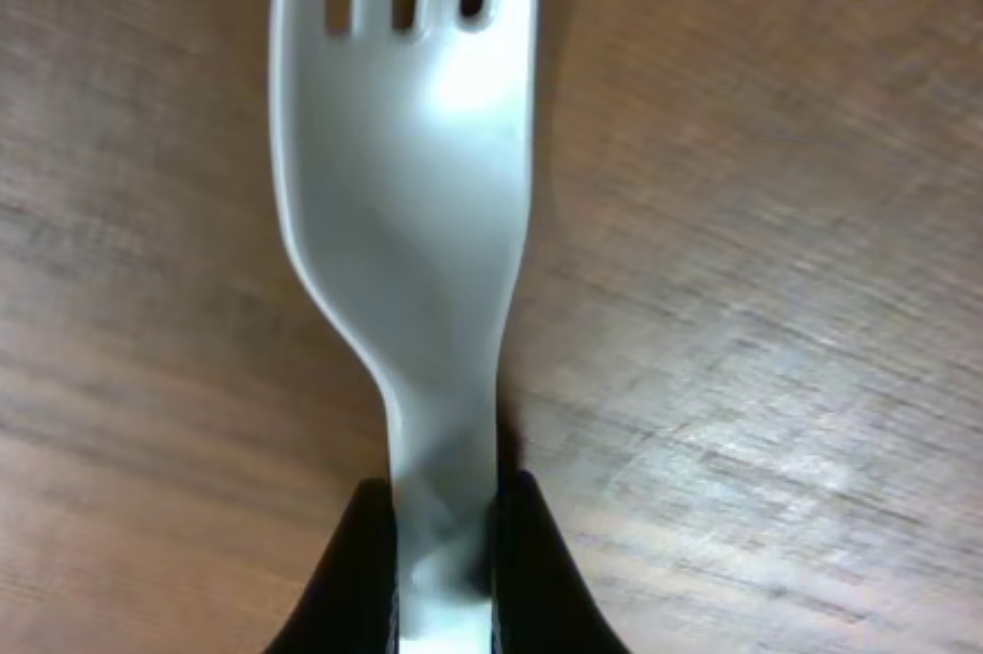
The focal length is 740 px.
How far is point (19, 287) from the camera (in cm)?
8.6
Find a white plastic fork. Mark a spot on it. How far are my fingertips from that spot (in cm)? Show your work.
Where the fingertips would meet: pixel (444, 513), depth ≈ 9.5 cm
White plastic fork: pixel (400, 107), depth ≈ 7.2 cm
Forward = object depth − fingertip depth = 7.2 − 9.5 = -2.3 cm
Right of the fingertips ≈ -0.4 cm
Down from the fingertips ≈ -4.8 cm
Total distance = √(forward² + right² + down²) = √((-2.3)² + (-0.4)² + (-4.8)²) = 5.3 cm
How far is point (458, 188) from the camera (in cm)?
7.6
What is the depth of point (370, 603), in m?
0.064
